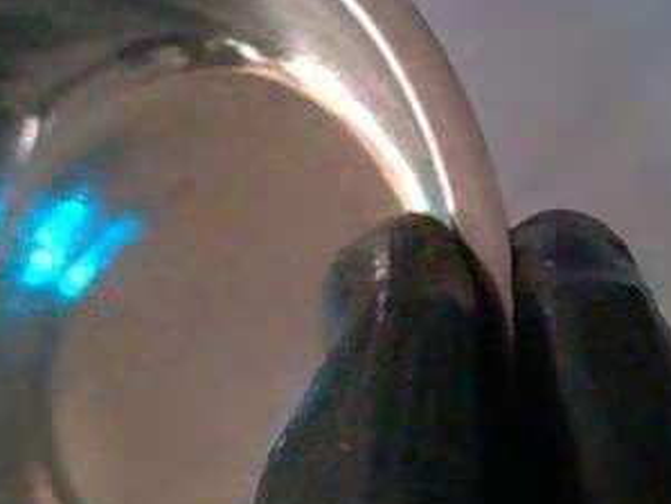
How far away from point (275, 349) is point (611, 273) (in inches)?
2.75

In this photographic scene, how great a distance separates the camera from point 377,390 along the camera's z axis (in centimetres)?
6.8

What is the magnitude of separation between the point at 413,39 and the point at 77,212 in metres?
0.089

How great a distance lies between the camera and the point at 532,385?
7.3 cm

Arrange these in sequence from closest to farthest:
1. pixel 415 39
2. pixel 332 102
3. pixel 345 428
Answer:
pixel 345 428 < pixel 415 39 < pixel 332 102

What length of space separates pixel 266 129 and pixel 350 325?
6.9cm

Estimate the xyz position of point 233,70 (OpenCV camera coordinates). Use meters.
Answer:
(-0.016, -0.029, 0.147)

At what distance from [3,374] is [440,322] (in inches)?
4.58

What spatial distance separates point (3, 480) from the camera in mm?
162

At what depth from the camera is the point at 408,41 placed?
9.4cm

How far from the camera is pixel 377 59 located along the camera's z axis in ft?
0.330

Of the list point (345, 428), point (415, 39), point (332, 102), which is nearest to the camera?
point (345, 428)

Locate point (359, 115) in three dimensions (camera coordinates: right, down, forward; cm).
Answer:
(0.3, -2.0, 13.0)

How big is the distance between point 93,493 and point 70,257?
0.040m

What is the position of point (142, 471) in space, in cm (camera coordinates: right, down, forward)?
(-3.0, 3.5, 15.0)

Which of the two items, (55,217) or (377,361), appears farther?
(55,217)

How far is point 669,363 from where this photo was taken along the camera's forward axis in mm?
67

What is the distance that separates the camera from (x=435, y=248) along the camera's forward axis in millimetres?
82

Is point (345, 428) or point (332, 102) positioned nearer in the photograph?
point (345, 428)

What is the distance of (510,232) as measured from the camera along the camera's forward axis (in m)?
0.086

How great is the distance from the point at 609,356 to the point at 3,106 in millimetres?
126

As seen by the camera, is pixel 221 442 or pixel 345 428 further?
pixel 221 442

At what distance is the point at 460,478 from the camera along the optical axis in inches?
2.48
